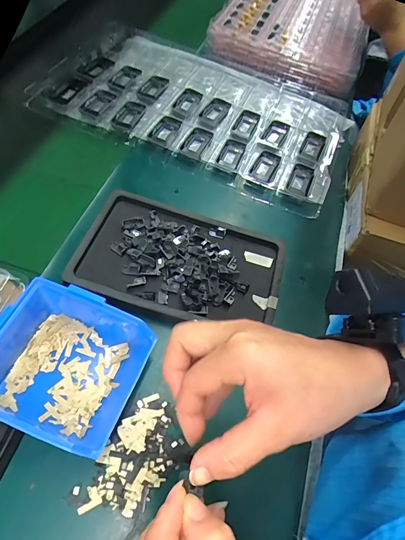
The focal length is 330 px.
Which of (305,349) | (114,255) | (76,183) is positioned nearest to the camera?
(305,349)

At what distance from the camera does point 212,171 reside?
0.516m

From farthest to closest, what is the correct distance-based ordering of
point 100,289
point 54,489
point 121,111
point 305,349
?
point 121,111
point 100,289
point 54,489
point 305,349

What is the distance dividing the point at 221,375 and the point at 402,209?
36.6 cm

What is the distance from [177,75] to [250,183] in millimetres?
279

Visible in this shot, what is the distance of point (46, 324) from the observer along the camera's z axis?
0.357 m

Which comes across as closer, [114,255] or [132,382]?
[132,382]

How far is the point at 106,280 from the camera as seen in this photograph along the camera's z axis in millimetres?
394

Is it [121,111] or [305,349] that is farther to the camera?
[121,111]

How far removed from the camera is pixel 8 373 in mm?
329

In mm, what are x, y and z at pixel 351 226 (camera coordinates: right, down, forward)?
(216, -62, 480)

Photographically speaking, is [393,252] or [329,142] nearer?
[393,252]

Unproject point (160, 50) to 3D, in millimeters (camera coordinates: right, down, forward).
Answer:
(-81, -424, 652)

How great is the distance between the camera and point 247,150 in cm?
55.4

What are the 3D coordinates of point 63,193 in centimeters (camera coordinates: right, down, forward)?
(-19.6, -10.7, 46.9)

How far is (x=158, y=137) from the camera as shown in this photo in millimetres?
548

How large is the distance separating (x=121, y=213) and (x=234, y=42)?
433 millimetres

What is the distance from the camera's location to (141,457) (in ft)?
0.999

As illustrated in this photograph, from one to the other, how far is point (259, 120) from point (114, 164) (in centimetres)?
27.6

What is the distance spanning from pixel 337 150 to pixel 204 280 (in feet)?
1.306

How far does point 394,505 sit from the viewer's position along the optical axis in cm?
18.1

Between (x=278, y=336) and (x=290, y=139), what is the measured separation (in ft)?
1.621

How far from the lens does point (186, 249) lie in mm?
412
